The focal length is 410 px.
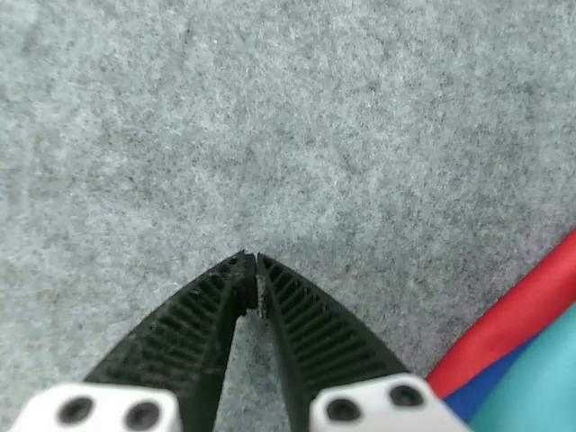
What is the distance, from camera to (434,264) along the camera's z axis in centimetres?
13.6

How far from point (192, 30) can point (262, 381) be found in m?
0.114

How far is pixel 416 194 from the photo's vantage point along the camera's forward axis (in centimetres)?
13.7

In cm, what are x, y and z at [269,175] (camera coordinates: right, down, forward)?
(-0.4, -1.2, 13.3)

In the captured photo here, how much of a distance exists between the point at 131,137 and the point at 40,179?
3.0cm

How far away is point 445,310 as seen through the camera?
0.136 m

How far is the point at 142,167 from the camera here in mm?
129

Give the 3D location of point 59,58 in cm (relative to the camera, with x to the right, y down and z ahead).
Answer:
(-7.0, -4.8, 12.9)

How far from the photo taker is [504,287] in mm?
138

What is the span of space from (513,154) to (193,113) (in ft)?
0.357

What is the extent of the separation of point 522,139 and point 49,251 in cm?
15.9

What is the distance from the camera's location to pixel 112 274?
0.415ft

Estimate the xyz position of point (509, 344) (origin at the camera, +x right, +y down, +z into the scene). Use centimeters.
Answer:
(6.8, 4.0, 12.3)

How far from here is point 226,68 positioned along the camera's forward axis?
13.3cm

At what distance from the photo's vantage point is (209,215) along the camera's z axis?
0.427ft

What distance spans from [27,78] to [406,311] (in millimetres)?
141

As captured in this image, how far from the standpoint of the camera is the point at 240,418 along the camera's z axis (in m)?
0.127

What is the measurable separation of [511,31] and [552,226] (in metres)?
0.069
